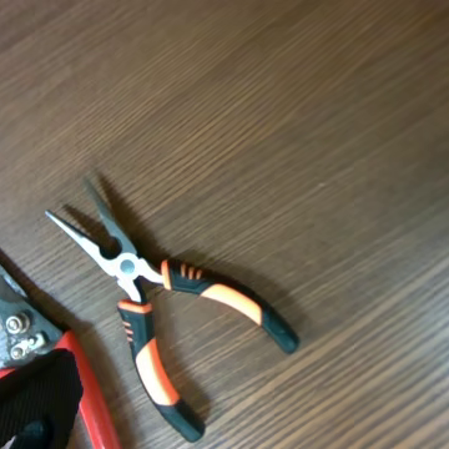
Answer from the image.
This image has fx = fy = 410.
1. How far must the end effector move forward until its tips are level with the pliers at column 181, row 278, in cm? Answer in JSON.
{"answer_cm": 12.1}
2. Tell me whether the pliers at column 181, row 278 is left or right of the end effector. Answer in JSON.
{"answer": "left"}
